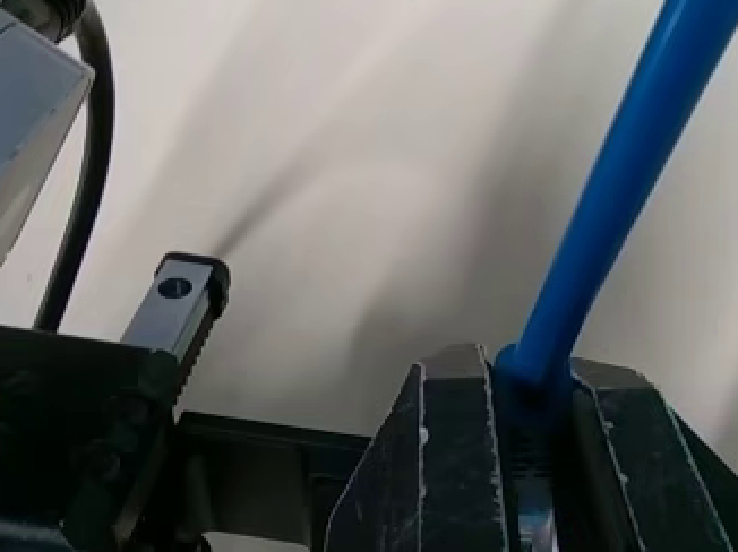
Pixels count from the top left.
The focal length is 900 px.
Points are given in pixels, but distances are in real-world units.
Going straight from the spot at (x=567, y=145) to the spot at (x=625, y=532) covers 13.1 cm.
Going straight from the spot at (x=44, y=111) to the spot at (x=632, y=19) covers 13.8 cm.
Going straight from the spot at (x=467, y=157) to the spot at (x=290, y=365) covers 6.1 cm.
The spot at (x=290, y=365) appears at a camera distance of 20.1 cm.
